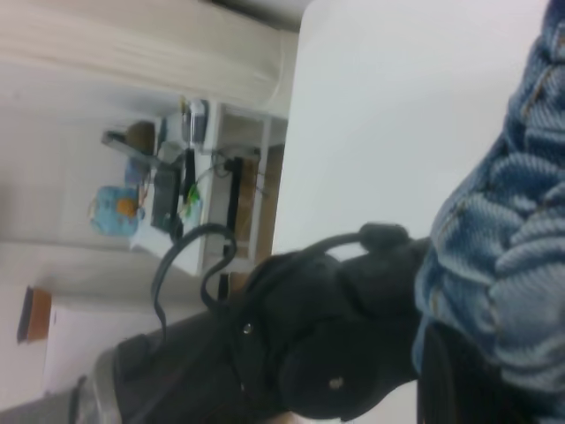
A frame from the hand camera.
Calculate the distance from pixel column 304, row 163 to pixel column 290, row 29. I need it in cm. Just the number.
34.2
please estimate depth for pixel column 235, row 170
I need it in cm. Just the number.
172.3
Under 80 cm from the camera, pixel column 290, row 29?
No.
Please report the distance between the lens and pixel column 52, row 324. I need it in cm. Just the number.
276.5
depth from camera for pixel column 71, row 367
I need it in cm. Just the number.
281.1
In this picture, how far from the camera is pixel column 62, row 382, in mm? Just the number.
2799
